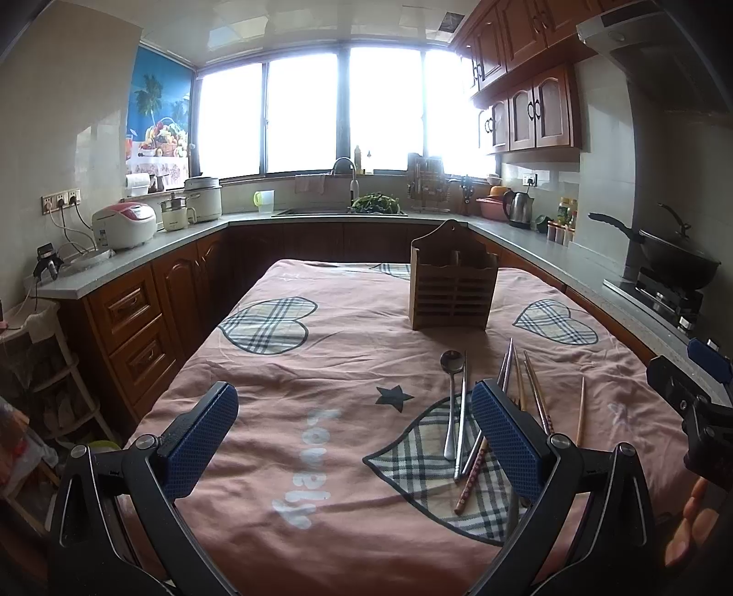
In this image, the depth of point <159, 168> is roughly 5.2 feet.
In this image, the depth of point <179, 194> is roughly 4.9 feet.
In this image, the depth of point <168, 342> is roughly 3.4 feet.
